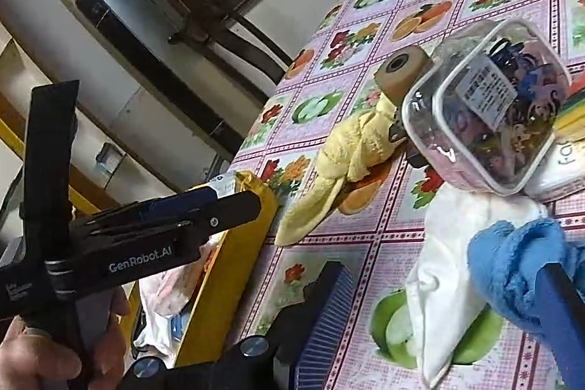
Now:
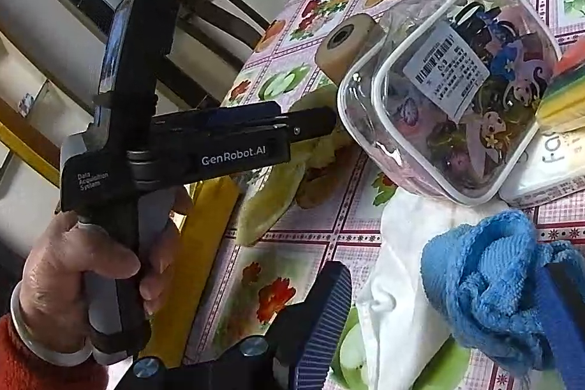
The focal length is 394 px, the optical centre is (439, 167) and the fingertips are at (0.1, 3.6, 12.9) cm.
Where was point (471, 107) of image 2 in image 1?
[504, 120]
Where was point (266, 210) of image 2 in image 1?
[304, 219]
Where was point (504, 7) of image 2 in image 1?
[526, 42]
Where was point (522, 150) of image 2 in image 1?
[542, 155]
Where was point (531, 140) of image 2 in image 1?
[549, 147]
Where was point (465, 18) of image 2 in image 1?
[497, 51]
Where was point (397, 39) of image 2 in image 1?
[448, 66]
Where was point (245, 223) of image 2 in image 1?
[285, 231]
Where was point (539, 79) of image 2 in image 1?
[554, 100]
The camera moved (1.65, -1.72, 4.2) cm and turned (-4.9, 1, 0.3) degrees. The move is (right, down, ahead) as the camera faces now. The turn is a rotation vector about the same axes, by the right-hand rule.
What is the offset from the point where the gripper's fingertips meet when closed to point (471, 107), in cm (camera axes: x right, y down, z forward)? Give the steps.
Same point in image 1: (504, 120)
Lens distortion: small
With the camera's turn undone = (504, 120) rotated by (4.9, -1, -0.3) degrees = (497, 85)
Parallax in x = 497 − 471 = 26 px
Pixels from centre = 497 − 439 = 58 px
Depth = (focal length × move right − pixels from centre × move ahead) ÷ parallax = (394 × 1.65 − 58 × 4.2) ÷ 26 = (650.1 − 243.6) ÷ 26 = 406.5 ÷ 26 = 15.6 cm
Right of the camera = (x − centre x) × depth ÷ focal length = (471 − 439) × 15.6 ÷ 394 = 1.3 cm
Down from the camera = (y − centre y) × depth ÷ focal length = (107 − 167) × 15.6 ÷ 394 = -2.4 cm
Offset = (right, down, depth) − fingertips = (1.3, -2.4, 15.6) − (0.1, 3.6, 12.9) = (1.2, -6.0, 2.7) cm
Between the fingers? no
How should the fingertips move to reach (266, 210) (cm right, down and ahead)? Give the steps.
Same point in image 1: (304, 219)
Lens distortion: too large to triangulate
Depth by eye ≈ 27.6 cm
Right of the camera ≈ -13.0 cm
Down from the camera ≈ 3.3 cm
Offset = (right, down, depth) − fingertips = (-13.0, 3.3, 27.6) − (0.1, 3.6, 12.9) = (-13.1, -0.3, 14.7) cm
Between the fingers? no
